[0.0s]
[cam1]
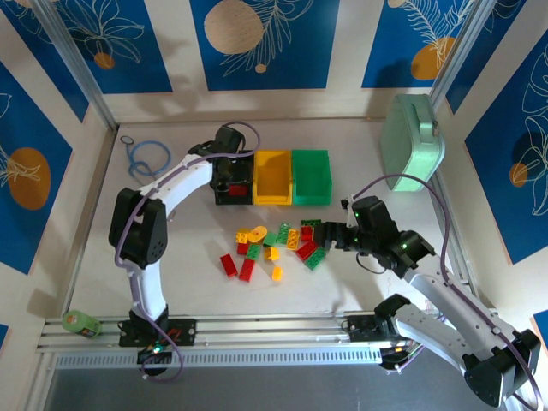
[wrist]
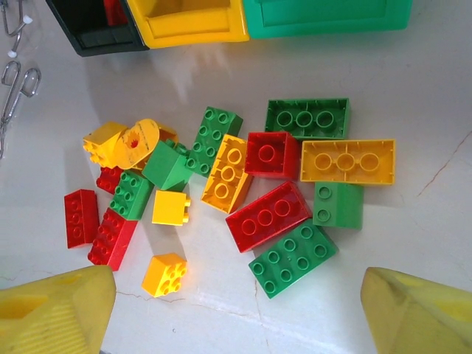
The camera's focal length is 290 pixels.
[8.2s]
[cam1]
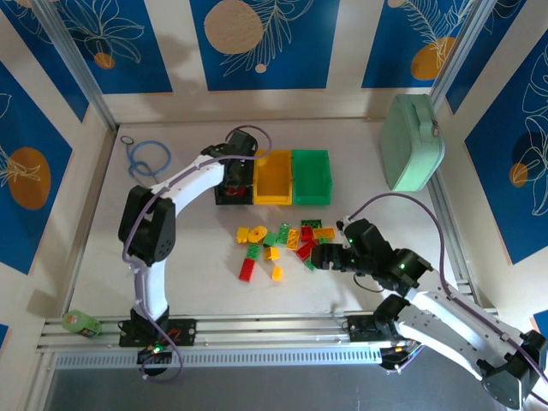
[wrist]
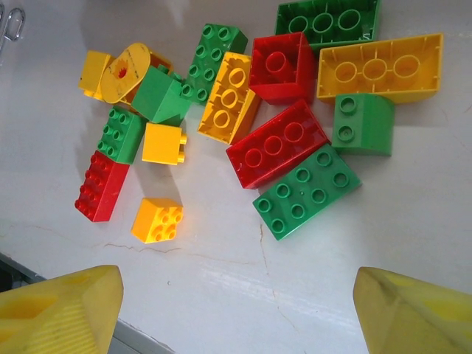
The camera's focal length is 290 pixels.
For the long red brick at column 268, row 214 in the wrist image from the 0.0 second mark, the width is 3.3 cm.
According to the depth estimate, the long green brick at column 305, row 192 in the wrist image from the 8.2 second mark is 18.2 cm from the camera.
